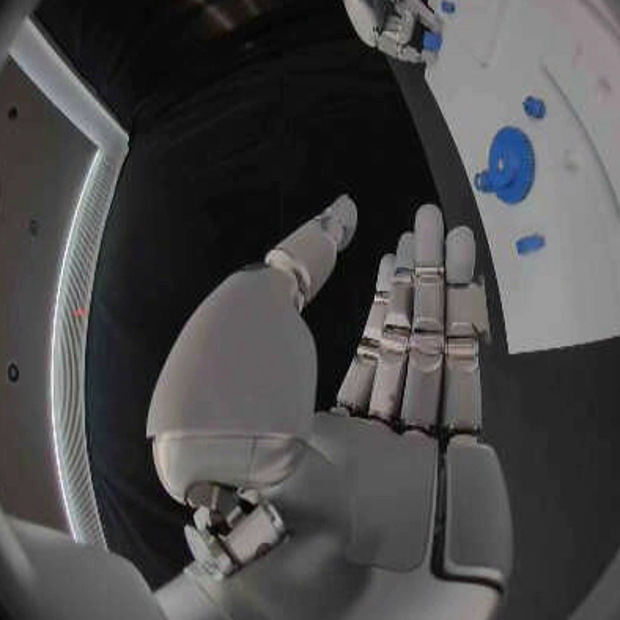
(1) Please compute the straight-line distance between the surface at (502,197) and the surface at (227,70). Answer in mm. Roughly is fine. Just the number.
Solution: 1579
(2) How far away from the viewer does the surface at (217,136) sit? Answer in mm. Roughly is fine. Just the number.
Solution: 906
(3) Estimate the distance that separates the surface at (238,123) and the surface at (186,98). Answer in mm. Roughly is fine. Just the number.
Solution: 638
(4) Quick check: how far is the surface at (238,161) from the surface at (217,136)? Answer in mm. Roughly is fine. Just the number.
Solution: 248
